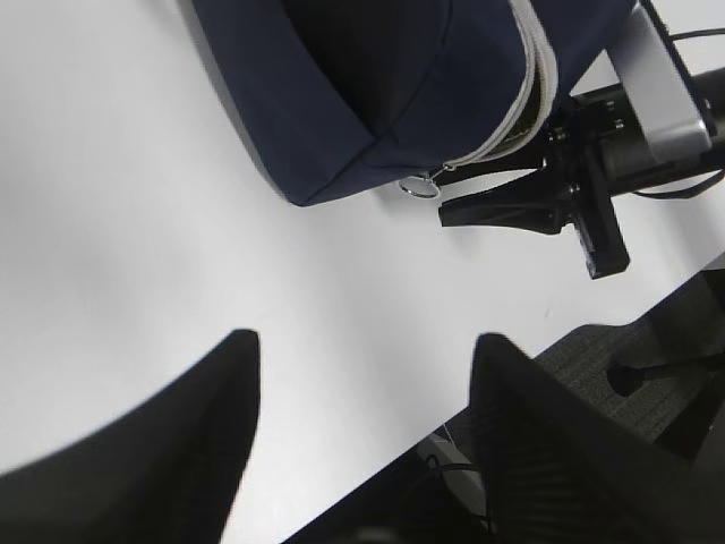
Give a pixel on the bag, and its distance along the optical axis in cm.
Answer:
(373,78), 24.4 cm

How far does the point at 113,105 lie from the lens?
0.340 m

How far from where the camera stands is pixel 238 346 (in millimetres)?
105

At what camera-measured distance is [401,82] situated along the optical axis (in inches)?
9.04

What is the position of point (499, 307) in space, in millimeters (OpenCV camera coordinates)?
(101, 40, 414)

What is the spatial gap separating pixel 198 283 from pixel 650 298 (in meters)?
0.359

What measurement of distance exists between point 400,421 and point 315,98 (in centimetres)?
22.0

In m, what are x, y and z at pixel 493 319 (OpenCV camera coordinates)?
(0.096, 0.048, 0.411)

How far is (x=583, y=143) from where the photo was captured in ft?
0.918

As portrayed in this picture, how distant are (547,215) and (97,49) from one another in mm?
282

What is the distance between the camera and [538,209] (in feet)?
0.979

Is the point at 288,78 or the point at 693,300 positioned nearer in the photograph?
the point at 288,78

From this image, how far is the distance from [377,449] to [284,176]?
0.615ft

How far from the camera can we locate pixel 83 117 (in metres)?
0.333

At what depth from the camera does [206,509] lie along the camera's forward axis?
0.085 meters

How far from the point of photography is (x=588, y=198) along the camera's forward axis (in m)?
0.276

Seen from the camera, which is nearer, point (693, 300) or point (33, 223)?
point (33, 223)

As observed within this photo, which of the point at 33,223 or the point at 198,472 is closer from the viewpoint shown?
the point at 198,472
